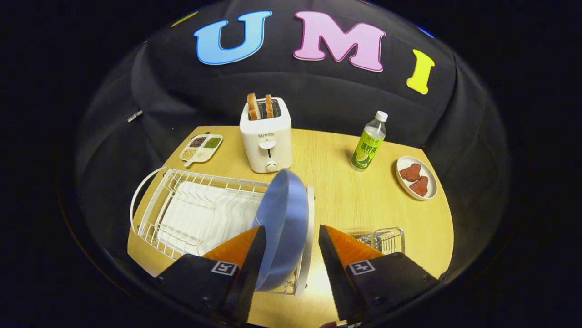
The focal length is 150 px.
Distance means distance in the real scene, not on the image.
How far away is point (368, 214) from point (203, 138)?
2.076 feet

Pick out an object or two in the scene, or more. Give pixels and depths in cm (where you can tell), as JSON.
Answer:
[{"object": "pale wood-grain table", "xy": [358, 200], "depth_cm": 35.9}, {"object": "white coated-wire dish rack", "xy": [191, 212]}]

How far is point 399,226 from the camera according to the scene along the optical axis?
0.298m

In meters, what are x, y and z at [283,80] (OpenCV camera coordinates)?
(-0.041, -0.378, 0.455)

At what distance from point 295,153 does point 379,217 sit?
0.328m

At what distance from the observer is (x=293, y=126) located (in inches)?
24.73

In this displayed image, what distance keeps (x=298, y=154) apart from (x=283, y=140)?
0.141 meters

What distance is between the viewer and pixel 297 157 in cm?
45.9

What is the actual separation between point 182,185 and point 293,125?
0.511 m

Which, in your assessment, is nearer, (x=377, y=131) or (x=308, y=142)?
(x=377, y=131)

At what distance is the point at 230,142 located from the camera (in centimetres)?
49.9

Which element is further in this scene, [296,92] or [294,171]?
[296,92]

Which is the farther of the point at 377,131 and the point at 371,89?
the point at 371,89

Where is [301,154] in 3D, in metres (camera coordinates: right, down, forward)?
(0.020, -0.057, 0.469)

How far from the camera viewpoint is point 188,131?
641 millimetres

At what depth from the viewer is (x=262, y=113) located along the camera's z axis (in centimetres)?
36.4

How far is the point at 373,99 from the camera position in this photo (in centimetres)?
49.4

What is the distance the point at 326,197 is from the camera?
36.6 cm
